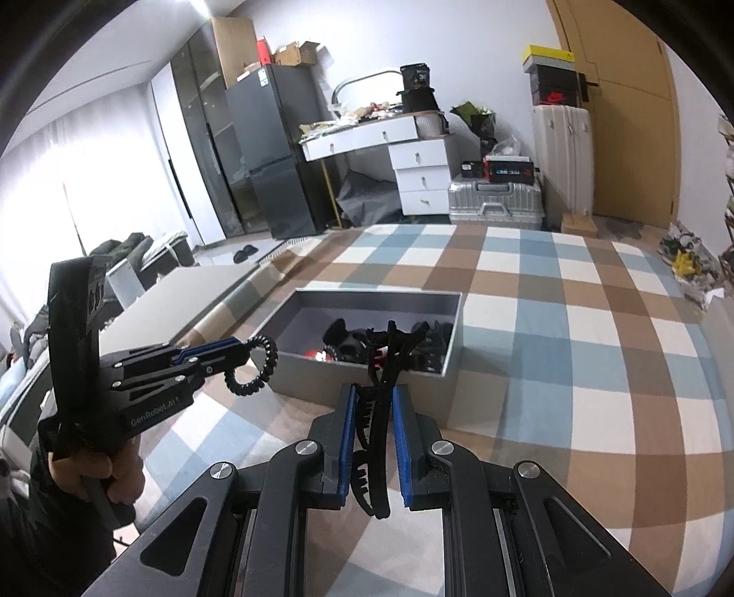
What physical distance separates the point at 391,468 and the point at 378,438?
0.101 metres

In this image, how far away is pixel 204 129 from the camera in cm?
179.8

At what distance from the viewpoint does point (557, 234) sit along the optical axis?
0.428 metres

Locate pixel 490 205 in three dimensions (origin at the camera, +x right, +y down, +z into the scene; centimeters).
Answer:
(55.0, -53.9, 119.2)

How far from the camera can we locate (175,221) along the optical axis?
2503 millimetres

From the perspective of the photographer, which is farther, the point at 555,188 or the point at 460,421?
the point at 555,188

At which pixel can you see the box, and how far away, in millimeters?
(320, 376), 220 millimeters

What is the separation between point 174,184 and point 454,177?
2930 millimetres

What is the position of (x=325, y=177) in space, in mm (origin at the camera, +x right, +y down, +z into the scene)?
(-381, -1073, 1940)

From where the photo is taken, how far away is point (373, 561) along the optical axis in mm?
133

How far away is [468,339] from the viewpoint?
280 mm

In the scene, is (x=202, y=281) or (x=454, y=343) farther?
(x=202, y=281)

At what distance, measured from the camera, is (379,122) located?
4.363ft

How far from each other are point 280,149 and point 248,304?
5.767ft

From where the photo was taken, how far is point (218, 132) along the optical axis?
1.801 m

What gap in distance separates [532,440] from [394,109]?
71.03 inches

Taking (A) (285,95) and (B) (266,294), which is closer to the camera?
(B) (266,294)

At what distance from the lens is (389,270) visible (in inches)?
16.97
